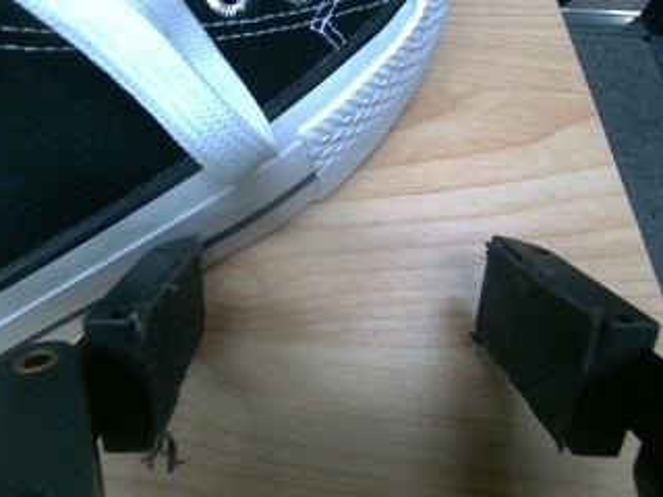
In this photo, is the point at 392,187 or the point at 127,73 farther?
the point at 392,187

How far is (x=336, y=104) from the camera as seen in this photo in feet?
0.33

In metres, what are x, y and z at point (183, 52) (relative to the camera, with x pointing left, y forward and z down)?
(0.025, 0.075, -0.033)

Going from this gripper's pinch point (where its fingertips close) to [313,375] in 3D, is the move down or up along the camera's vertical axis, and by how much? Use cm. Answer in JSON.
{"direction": "down", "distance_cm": 2.2}

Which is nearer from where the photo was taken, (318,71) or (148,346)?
(148,346)

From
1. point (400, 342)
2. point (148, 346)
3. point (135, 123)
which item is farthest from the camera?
point (400, 342)

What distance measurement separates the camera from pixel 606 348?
2.54 inches

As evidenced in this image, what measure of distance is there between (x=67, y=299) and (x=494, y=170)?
0.11 meters

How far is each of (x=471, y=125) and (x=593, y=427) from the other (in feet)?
0.31

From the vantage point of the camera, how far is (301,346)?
0.10m

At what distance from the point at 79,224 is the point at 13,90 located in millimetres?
25

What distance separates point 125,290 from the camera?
0.07 m

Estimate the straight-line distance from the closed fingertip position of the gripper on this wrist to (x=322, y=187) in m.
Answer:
0.02

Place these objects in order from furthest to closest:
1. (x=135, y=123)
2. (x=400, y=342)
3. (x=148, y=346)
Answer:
1. (x=400, y=342)
2. (x=135, y=123)
3. (x=148, y=346)

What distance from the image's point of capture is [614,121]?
0.96 m

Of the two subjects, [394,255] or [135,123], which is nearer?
[135,123]

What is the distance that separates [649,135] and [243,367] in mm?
1089

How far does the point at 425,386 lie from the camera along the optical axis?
102 millimetres

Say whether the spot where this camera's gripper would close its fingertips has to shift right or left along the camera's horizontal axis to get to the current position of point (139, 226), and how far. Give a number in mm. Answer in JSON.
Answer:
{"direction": "left", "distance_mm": 38}

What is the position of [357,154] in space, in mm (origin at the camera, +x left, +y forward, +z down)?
(-6, 117, -24)

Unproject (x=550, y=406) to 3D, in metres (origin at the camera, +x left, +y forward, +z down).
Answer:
(-0.034, 0.073, 0.025)

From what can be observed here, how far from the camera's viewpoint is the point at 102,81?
0.08m

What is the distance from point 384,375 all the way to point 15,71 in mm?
92

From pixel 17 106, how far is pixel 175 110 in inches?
1.18

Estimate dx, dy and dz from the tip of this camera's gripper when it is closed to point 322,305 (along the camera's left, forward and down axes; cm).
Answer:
(0.3, -0.4, 0.7)

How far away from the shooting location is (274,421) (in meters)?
0.10

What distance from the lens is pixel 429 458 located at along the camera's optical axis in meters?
0.10
